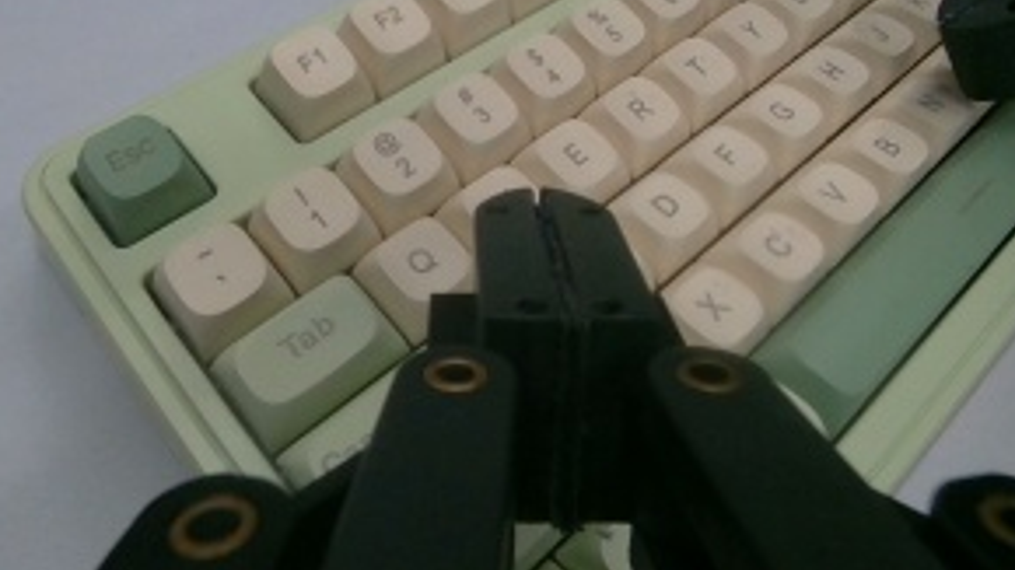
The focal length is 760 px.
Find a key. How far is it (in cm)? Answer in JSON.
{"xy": [222, 288], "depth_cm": 12.3}
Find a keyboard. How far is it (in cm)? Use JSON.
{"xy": [663, 54], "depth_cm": 16.4}
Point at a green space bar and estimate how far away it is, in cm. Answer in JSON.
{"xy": [834, 351], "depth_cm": 12.8}
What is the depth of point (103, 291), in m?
0.129
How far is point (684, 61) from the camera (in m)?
0.162
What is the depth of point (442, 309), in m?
0.086
